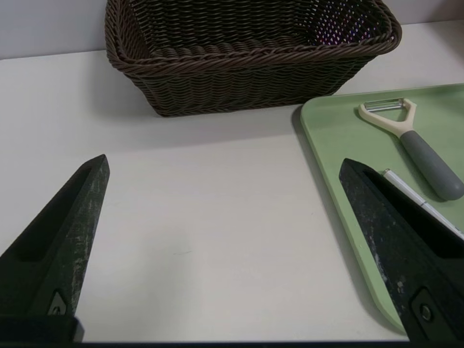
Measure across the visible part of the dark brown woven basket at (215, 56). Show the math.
Physical size ≈ 26.3 cm
Edges: (108, 58), (372, 58)
Apparent size = 372 - 108 = 264 px
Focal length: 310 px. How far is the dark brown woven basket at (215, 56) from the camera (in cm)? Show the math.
Depth = focal length · physical size / apparent size = 310 · 26.3 / 264 = 30.9 cm
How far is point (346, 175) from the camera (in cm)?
11.9
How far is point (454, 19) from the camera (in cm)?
50.2
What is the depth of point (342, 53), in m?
0.295
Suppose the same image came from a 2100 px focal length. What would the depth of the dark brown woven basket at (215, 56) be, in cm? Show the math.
Depth = focal length · physical size / apparent size = 2100 · 26.3 / 264 = 209.2 cm
